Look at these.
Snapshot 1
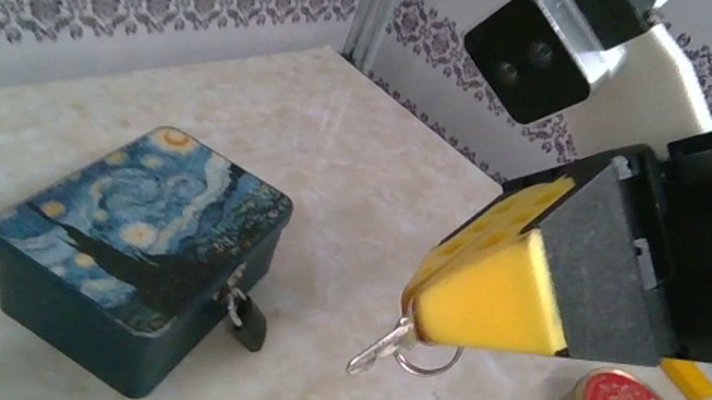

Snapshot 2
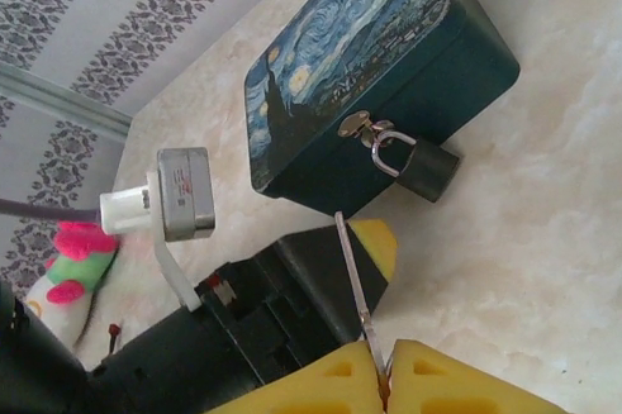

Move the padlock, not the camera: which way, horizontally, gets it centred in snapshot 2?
left
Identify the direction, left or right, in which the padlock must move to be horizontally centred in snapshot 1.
right
